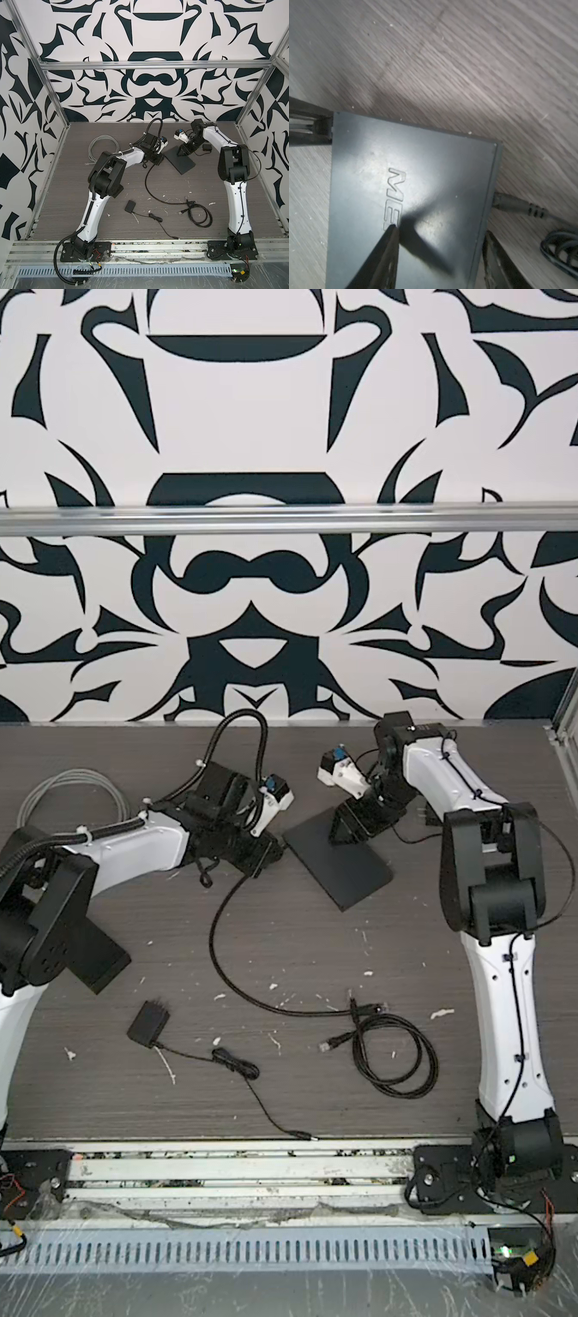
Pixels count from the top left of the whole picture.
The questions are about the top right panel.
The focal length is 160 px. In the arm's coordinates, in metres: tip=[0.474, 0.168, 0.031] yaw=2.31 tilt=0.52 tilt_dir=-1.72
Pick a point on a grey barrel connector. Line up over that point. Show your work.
Grey barrel connector: pixel (512, 202)
Spot straight below the gripper: (443, 238)
Error right in the picture ≈ 0.037 m
Error up in the picture ≈ 0.021 m
Picture right, in the arm's axes = (cos(yaw), sin(yaw)) = (cos(2.31), sin(2.31)) = (-0.674, 0.739)
Picture up, in the arm's axes = (-sin(yaw), cos(yaw)) = (-0.739, -0.674)
Move = error right * picture right + error up * picture up = 0.037 * (-0.674, 0.739) + 0.021 * (-0.739, -0.674) = (-0.040, 0.013) m
Goal = tip + move = (0.474, 0.168) + (-0.040, 0.013) = (0.434, 0.181) m
Length of the move = sqrt((-0.040)^2 + 0.013^2) = 0.042 m
Lined up before the move (within 0.02 m)? 0.042 >= 0.02, so no
